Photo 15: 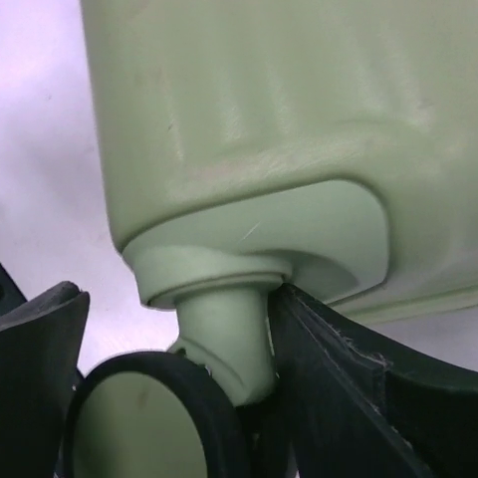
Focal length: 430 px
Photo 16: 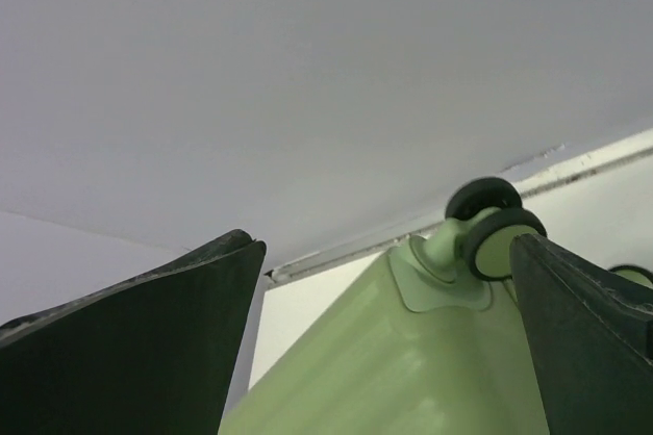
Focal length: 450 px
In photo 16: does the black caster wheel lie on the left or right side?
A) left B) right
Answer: B
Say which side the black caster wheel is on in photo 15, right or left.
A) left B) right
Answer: A
